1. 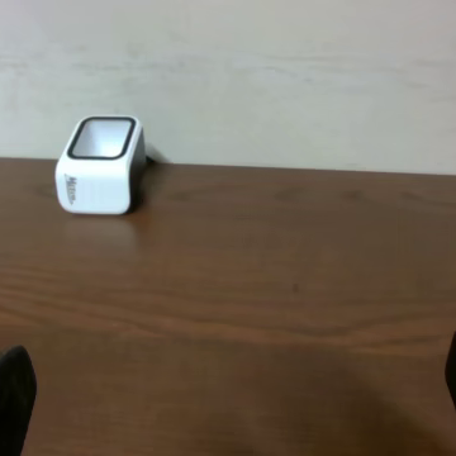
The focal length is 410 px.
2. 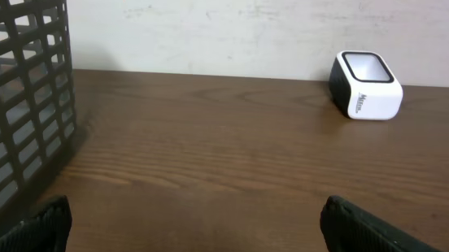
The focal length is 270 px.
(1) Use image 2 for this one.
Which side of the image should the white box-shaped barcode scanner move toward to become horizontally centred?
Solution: left
